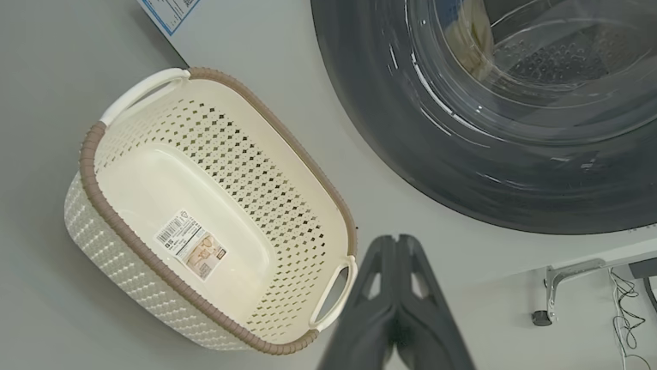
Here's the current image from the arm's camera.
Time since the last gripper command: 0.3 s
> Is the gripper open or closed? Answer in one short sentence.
The gripper looks closed.
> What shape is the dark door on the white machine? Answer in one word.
Round
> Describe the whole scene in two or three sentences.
An empty cream basket with a brown rim sits on a grey surface, with a printed label inside it. Next to it is a white machine with a big dark see-through door, like a front-loading washer. The dark gripper reaches in from the bottom edge, and some cables are visible at the lower right.
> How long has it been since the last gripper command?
0.3 seconds
> If I'm looking through this camera, how far away is the door at (377, 100)? Use cm.
45.7
